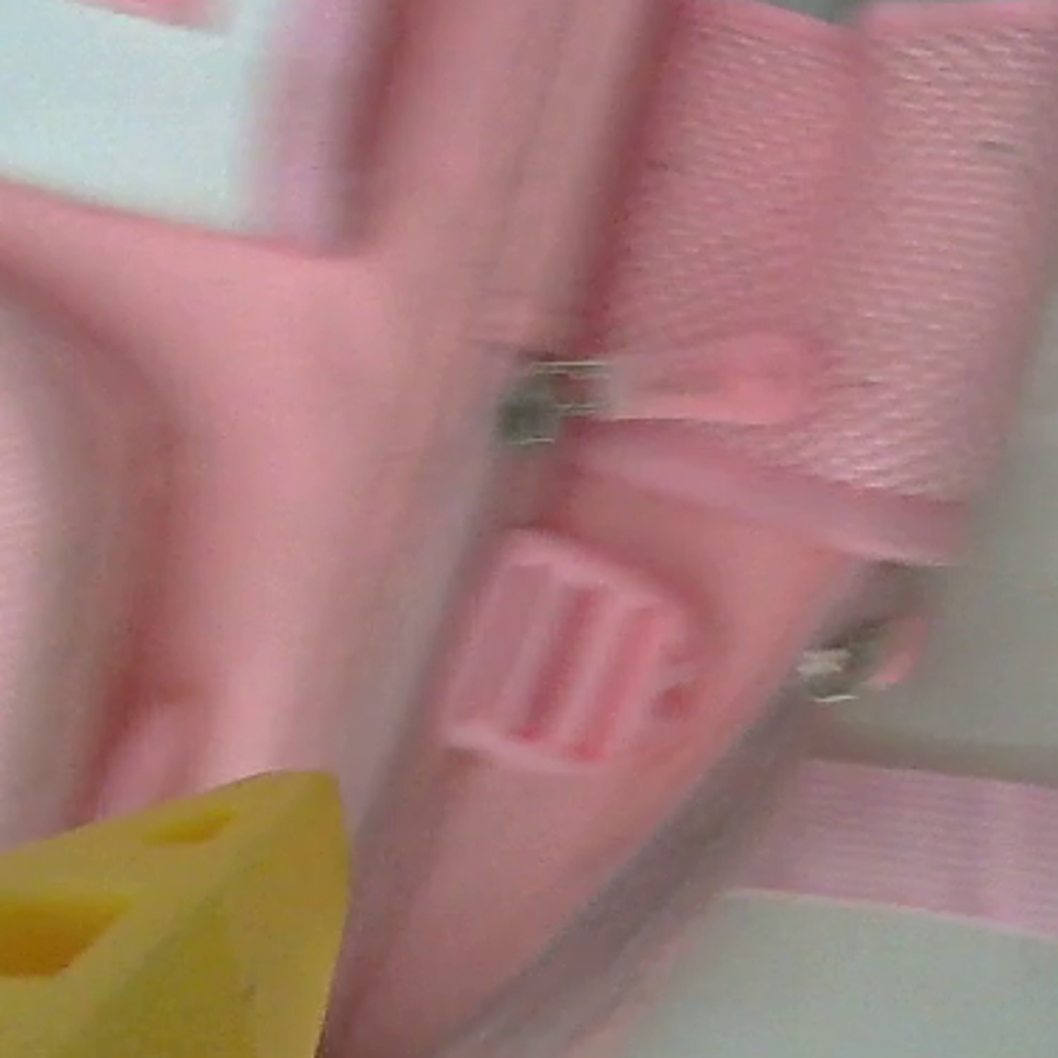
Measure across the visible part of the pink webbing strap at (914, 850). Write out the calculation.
Actual size ≈ 2.5 cm
Edge pixels: (906, 909), (927, 772)
Size in pixels = √((927 − 906)² + (909 − 772)²) = 139 px
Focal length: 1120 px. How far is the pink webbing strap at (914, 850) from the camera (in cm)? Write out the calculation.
Depth = focal length × actual size / size in pixels = 1120 × 2.5 / 139 = 20.1 cm
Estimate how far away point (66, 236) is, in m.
0.158
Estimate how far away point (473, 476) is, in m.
0.156
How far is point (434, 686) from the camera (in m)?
0.161
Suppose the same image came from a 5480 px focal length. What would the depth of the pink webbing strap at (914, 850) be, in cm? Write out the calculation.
Depth = focal length × actual size / size in pixels = 5480 × 2.5 / 139 = 98.6 cm
